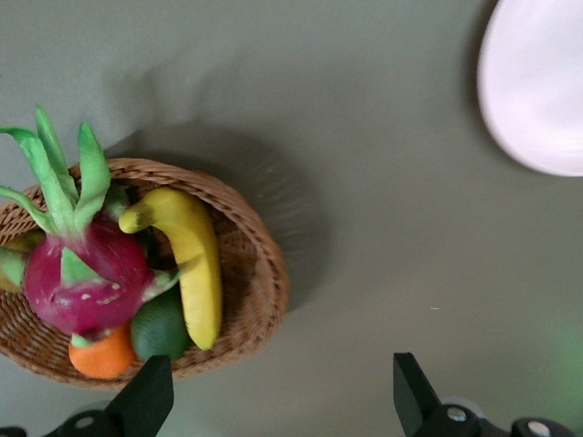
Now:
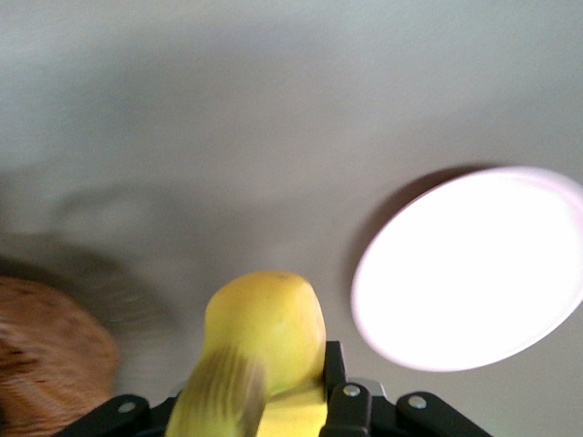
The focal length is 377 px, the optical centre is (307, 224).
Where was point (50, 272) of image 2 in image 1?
[203, 157]
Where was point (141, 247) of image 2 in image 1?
[270, 112]
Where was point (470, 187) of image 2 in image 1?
out of view
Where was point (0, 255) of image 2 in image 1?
[164, 149]
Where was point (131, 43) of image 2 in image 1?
out of view
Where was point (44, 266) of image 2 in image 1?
[197, 152]
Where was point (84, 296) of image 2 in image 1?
[232, 175]
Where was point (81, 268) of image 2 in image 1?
[226, 147]
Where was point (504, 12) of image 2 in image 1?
out of view
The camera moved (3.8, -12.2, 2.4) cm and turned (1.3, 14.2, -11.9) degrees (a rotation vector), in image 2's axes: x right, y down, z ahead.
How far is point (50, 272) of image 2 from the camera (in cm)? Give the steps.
Same point in image 1: (203, 157)
Lens distortion: small
Corrected for the turn = (203, 157) rotated by (-1.3, -14.2, 11.9) degrees = (112, 127)
Shift in y = 127 − 272 = -145 px
Pixels from centre = 127 − 224 = -97 px
Depth = (focal length × move down − pixels from centre × move ahead) ÷ shift = (377 × (-12.2) − (-97) × 2.4) ÷ (-145) = (-4599.4 − (-232.8)) ÷ (-145) = -4366.6 ÷ (-145) = 30.1 cm
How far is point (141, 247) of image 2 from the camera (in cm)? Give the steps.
Same point in image 1: (270, 112)
Lens distortion: small
Corrected for the turn = (270, 112) rotated by (-1.3, -14.2, 11.9) degrees = (197, 101)
Shift in y = 101 − 247 = -146 px
Pixels from centre = 101 − 224 = -123 px
Depth = (focal length × move down − pixels from centre × move ahead) ÷ shift = (377 × (-12.2) − (-123) × 2.4) ÷ (-146) = (-4599.4 − (-295.2)) ÷ (-146) = -4304.2 ÷ (-146) = 29.5 cm
